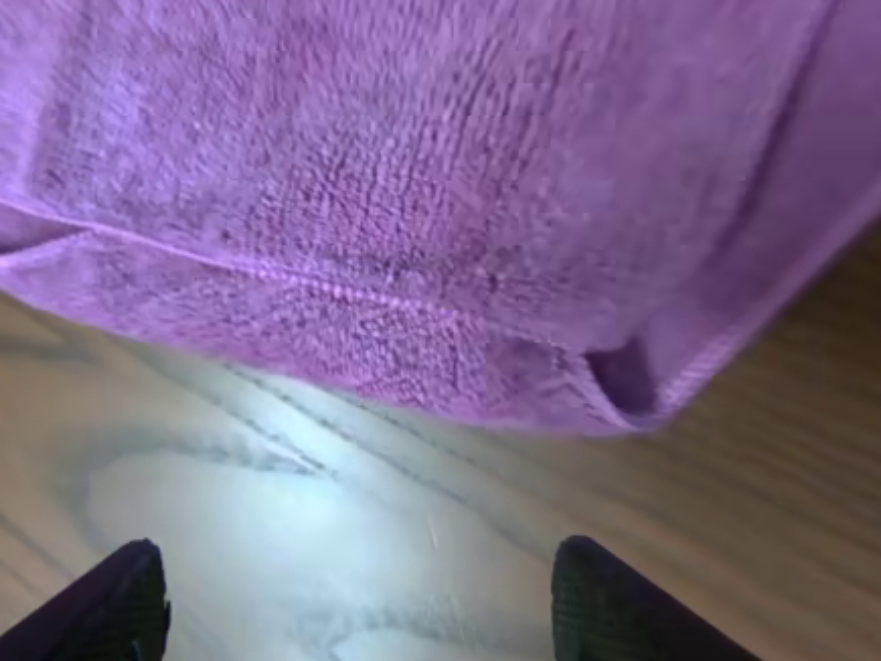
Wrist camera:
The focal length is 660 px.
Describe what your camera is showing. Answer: A soft, folded fabric item lies on a wood-grain surface, with two dark gripper fingertips visible at the bottom of the view.
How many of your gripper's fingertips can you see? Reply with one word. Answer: Two
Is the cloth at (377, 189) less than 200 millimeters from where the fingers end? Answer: Yes.
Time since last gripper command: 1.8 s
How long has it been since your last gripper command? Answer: It has been 1.8 seconds since my last gripper command.
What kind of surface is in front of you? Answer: A wood-grain surface
